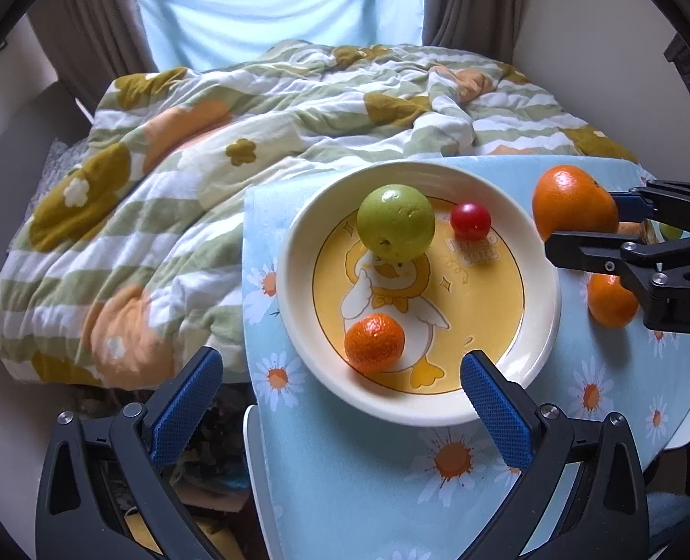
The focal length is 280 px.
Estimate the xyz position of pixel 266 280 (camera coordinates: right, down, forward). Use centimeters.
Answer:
(-6.1, 0.1, 21.6)

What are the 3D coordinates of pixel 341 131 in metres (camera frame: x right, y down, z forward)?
(-0.008, -0.333, 0.574)

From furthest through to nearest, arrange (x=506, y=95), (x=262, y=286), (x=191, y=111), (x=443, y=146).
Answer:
(x=506, y=95) → (x=191, y=111) → (x=443, y=146) → (x=262, y=286)

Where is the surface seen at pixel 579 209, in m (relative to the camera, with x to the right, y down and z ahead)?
(0.113, -0.032, 0.099)

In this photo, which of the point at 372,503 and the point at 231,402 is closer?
the point at 372,503

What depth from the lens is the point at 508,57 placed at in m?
0.891

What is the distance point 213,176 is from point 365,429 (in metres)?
0.536

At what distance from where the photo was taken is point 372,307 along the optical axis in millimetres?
195

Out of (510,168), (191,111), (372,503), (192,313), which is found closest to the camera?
(372,503)

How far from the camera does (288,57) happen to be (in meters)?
0.774

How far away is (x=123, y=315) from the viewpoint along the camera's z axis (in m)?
0.409

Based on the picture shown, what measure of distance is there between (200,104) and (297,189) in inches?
21.06

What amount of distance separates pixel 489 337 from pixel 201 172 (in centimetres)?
56.8

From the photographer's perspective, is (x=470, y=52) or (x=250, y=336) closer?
(x=250, y=336)

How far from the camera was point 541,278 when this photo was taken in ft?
0.574

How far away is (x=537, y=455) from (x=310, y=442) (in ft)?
0.474

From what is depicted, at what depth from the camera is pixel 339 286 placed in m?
0.203

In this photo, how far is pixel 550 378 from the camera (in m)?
0.166

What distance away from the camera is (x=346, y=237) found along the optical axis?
220mm

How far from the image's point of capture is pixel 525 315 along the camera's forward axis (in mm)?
179

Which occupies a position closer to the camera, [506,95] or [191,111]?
[191,111]

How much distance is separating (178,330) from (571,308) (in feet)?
1.682

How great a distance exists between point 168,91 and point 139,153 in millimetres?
238
